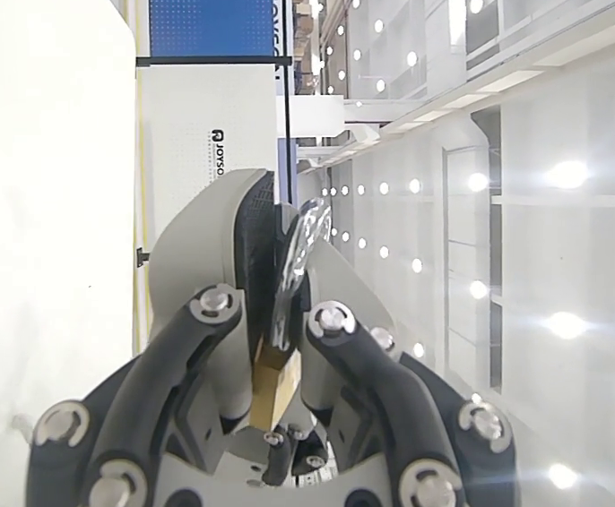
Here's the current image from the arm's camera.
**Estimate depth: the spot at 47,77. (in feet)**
1.0 ft.

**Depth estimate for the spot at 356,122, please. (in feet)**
31.1 ft.

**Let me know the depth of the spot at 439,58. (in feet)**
24.4 ft.

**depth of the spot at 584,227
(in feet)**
19.2 ft.

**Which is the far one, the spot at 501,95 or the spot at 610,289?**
The spot at 501,95.

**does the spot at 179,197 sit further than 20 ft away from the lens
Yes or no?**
No.

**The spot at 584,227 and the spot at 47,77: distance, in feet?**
22.2 ft.

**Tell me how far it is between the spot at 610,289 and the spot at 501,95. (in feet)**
11.0 ft.

